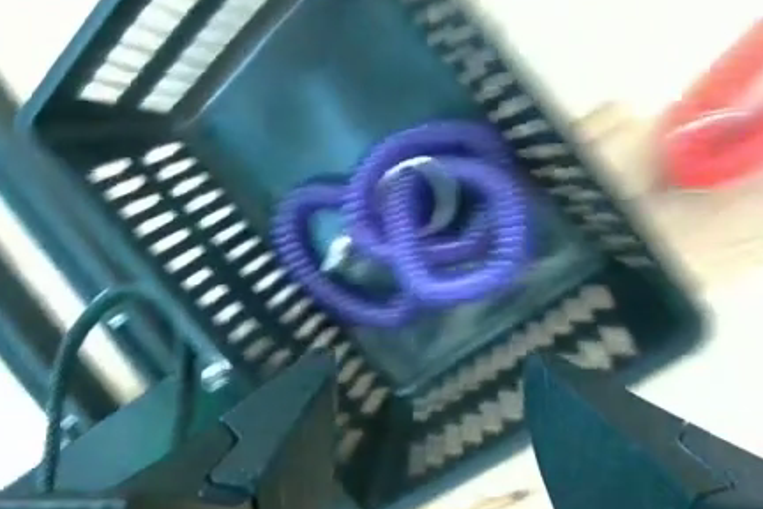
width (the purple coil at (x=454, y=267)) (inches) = 2
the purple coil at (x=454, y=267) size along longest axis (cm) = 8
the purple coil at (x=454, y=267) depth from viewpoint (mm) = 173
